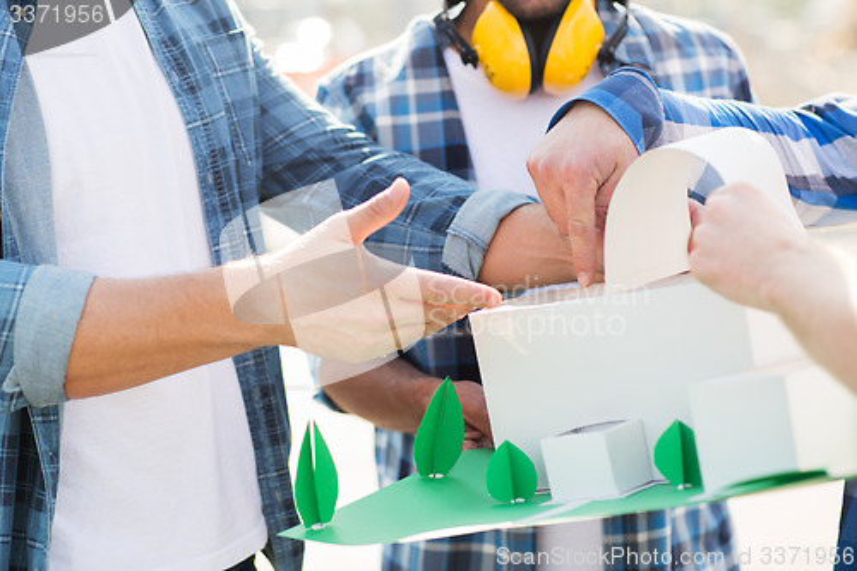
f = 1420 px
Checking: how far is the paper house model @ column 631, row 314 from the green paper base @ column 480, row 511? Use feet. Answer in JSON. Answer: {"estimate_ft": 0.7}
